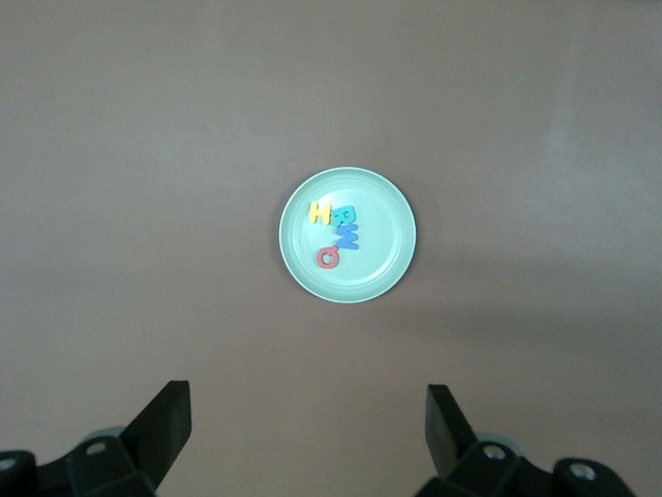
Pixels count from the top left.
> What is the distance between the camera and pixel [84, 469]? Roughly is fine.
approx. 10 cm
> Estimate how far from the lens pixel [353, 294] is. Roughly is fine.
approx. 60 cm
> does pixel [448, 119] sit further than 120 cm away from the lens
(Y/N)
N
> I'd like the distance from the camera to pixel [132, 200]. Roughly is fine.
approx. 62 cm
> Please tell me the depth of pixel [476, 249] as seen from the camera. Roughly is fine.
approx. 60 cm
